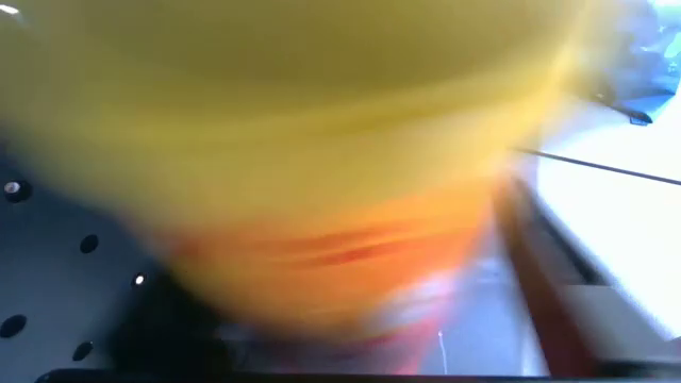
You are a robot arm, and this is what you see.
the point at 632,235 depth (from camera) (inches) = 10.0
